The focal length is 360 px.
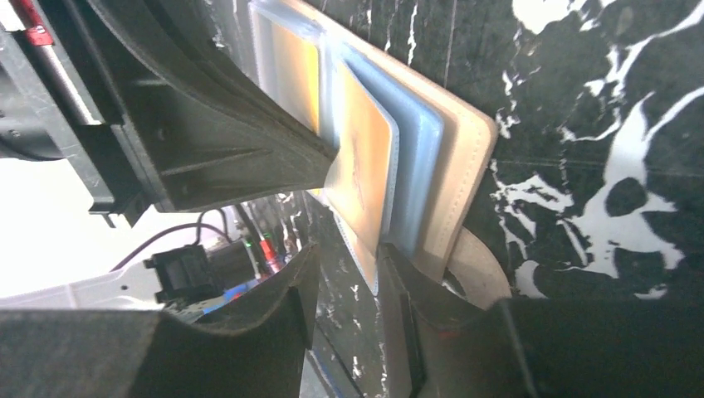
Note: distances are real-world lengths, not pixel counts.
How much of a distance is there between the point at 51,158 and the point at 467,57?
17.7 centimetres

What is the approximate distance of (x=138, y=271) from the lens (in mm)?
430

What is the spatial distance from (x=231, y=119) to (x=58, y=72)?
58 mm

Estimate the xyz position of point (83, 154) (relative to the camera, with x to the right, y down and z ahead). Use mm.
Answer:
(-103, -18, 136)

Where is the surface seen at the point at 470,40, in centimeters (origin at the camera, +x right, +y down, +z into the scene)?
(3.1, -4.2, 9.3)

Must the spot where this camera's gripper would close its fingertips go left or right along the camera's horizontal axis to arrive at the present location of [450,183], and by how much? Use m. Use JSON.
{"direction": "right", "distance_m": 0.038}

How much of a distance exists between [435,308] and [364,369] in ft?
0.76

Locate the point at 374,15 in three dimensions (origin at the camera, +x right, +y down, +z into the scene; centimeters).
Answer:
(0.7, -6.5, 12.3)

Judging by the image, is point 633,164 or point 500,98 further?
point 500,98

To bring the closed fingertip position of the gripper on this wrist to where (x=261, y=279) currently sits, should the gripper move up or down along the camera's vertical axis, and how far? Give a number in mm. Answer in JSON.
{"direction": "down", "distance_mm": 92}

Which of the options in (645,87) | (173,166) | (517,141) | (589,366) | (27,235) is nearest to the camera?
(589,366)

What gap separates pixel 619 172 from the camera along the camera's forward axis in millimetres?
73

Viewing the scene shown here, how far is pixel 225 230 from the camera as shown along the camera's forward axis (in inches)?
21.57

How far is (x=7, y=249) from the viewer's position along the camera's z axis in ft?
2.20

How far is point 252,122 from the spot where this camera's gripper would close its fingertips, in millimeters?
62

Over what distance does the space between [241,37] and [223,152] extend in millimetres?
141

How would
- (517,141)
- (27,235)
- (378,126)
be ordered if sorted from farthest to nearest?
(27,235), (378,126), (517,141)

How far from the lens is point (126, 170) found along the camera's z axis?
152 mm

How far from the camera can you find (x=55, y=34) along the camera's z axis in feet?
0.36

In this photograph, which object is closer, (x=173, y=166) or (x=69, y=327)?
(x=69, y=327)

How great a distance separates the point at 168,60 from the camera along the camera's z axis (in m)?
0.13

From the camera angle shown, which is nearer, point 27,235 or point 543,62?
point 543,62

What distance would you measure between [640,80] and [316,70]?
0.386 feet

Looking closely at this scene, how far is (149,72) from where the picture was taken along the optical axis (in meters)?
0.14

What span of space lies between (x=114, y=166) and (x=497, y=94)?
5.77 inches

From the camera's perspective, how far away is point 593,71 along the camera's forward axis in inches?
2.80

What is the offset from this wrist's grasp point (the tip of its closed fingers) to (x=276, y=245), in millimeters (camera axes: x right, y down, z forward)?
(-81, 32, 269)
